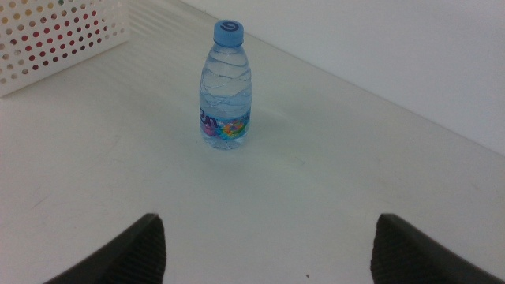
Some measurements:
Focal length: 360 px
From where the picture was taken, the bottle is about 16.1 in away.
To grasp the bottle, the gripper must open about 2.4 in.
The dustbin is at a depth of 21.1 in.
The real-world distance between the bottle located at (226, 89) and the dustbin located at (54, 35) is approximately 12.2 in.
